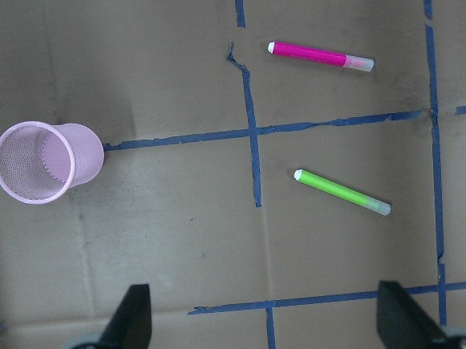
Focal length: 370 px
In order to align with the pink pen at (279, 48), should the arm translate left or right?
=> Right
Along the approach direction, how far must the gripper still advance to reach the pink pen at (279, 48)?
=> Roughly 32.3 centimeters
If I want the jaws centered on the pink pen at (279, 48) vertically in the wrist view, how far up or down do I go?
=> Up 16.5 centimeters
